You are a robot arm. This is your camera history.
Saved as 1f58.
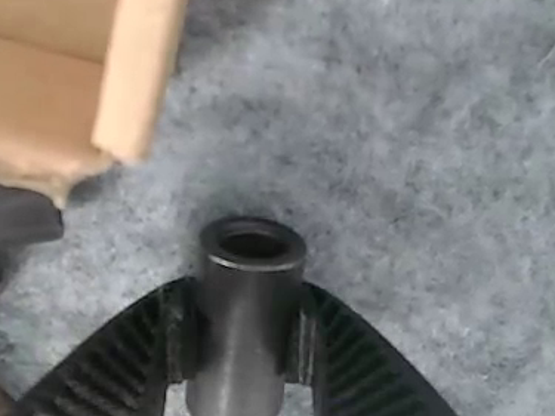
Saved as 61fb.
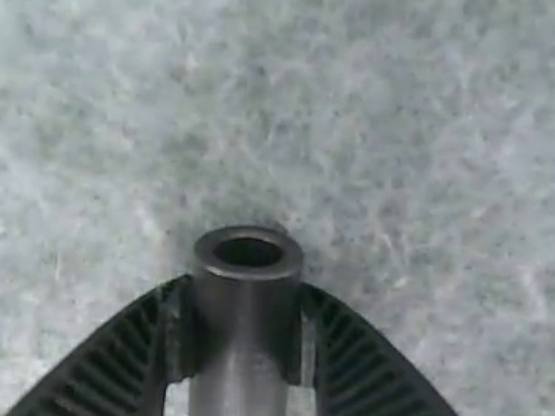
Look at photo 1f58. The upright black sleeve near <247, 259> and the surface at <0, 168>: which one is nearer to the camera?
The surface at <0, 168>.

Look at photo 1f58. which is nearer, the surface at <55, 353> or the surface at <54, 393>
The surface at <54, 393>.

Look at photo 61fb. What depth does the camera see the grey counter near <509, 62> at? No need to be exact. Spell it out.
Eleven centimetres.

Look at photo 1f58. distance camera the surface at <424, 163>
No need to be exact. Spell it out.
Twelve centimetres.

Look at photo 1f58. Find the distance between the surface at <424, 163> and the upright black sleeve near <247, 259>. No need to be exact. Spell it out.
Four centimetres.

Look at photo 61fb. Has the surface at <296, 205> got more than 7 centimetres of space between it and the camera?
Yes.

